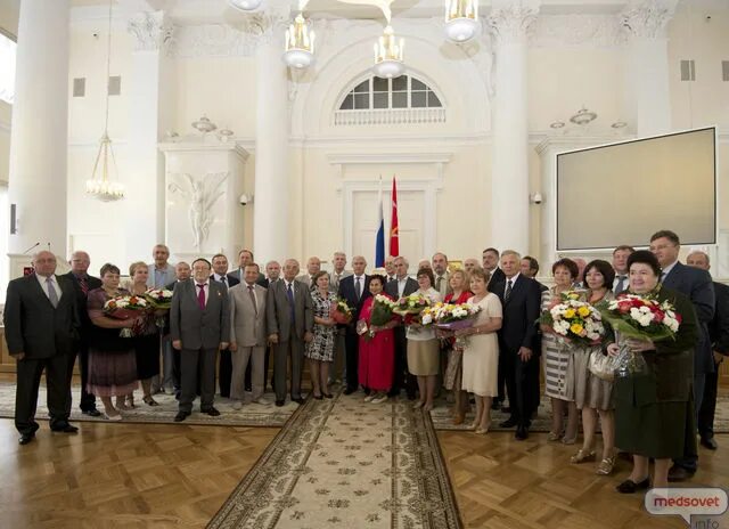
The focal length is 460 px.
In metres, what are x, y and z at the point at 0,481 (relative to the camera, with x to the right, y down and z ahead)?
(-2.50, 1.49, 3.18)

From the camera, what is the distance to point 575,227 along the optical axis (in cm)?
821

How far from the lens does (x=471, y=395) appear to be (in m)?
5.40

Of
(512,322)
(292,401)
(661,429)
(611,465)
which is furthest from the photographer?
(292,401)

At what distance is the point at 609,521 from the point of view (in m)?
2.68

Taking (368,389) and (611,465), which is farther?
(368,389)

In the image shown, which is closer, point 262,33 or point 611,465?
point 611,465

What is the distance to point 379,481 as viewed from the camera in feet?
10.4

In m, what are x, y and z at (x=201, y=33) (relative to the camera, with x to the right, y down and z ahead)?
(-3.63, -5.13, 10.31)

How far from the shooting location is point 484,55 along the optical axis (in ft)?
32.5

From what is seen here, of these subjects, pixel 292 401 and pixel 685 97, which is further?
pixel 685 97

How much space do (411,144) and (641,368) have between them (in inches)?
311

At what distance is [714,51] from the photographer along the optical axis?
9742 millimetres

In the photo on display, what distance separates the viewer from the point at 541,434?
4.18m

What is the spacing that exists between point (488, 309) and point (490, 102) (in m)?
6.98

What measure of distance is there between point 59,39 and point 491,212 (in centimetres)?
818

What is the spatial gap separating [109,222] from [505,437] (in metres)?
9.91

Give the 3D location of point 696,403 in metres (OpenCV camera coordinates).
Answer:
(2.41, 1.01, 3.37)

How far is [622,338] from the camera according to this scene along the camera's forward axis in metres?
2.96

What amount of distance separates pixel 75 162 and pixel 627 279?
1137 centimetres

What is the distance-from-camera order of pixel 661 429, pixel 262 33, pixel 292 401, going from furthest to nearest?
pixel 262 33, pixel 292 401, pixel 661 429

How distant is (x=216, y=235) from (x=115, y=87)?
4.55 m

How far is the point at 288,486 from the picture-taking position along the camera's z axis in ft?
10.1
